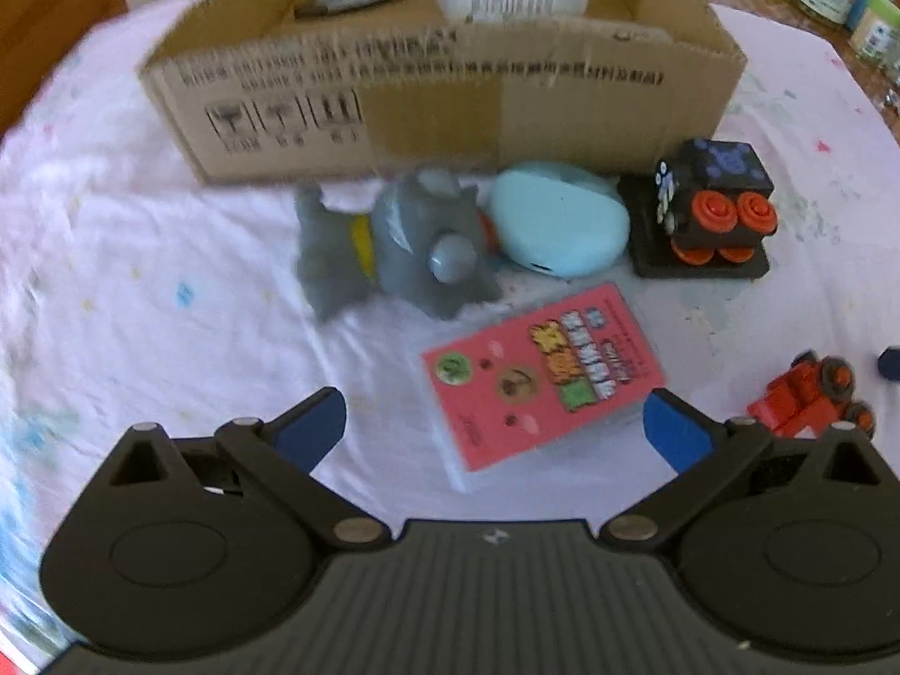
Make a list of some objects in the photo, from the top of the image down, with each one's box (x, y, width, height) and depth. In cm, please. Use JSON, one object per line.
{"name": "black toy train", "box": [620, 139, 159, 140], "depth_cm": 16.3}
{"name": "gray plush toy", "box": [295, 170, 206, 152], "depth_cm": 14.9}
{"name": "red card box", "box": [422, 283, 241, 189], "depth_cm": 15.5}
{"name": "red toy car", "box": [747, 351, 129, 87], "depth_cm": 14.0}

